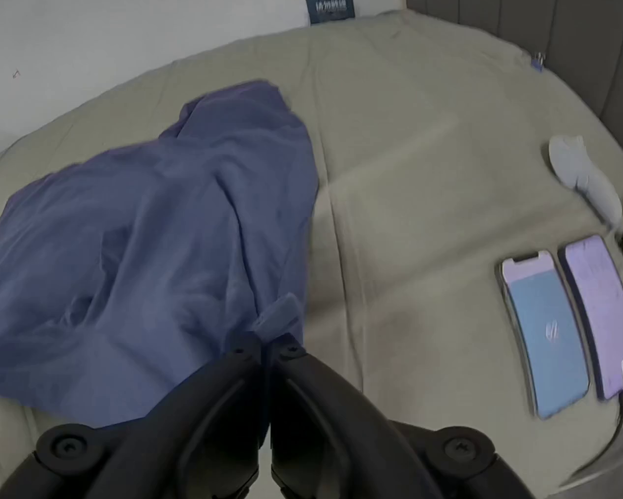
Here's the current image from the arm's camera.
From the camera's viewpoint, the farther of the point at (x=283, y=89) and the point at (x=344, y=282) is the point at (x=283, y=89).
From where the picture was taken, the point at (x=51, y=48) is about 51cm away.
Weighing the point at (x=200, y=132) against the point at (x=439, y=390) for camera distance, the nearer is the point at (x=439, y=390).
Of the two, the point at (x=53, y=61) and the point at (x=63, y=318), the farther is the point at (x=53, y=61).
